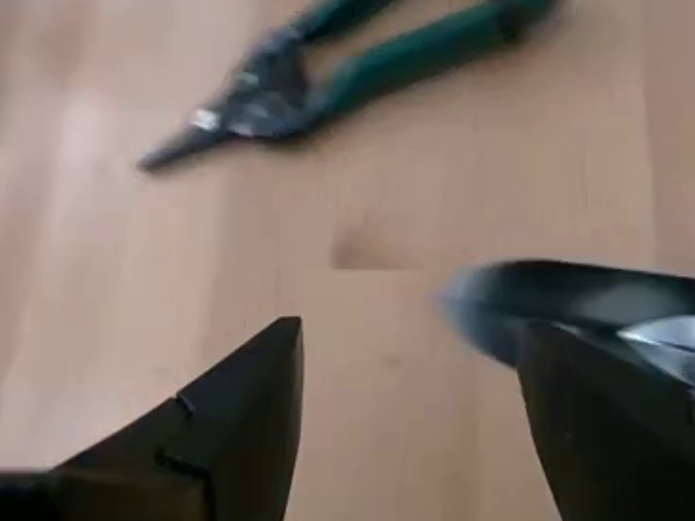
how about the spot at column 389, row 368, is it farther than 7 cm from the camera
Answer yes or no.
Yes.
